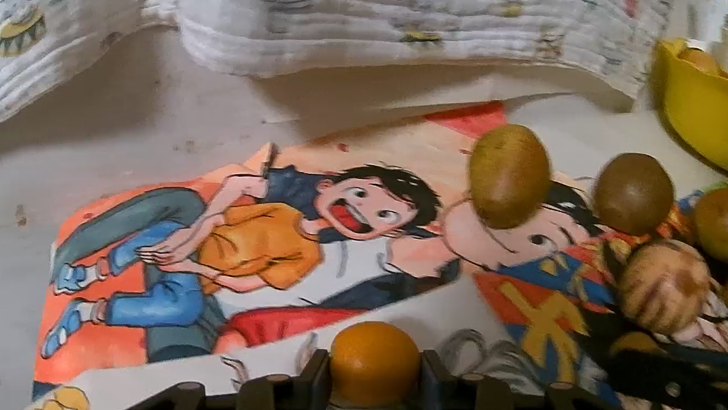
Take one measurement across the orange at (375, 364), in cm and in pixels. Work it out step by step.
Actual size ~ 3.1 cm
Opposite edges: (375, 321), (375, 407)
Size in pixels = 407 - 321 = 86 px
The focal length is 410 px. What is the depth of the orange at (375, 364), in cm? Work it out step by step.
Distance from the camera = focal length * actual size / size in pixels = 410 * 3.1 / 86 = 14.8 cm
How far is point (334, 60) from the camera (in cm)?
19.7
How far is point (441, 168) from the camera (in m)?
0.287
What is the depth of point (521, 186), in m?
0.218
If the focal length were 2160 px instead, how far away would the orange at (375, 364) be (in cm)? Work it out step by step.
Distance from the camera = focal length * actual size / size in pixels = 2160 * 3.1 / 86 = 77.9 cm
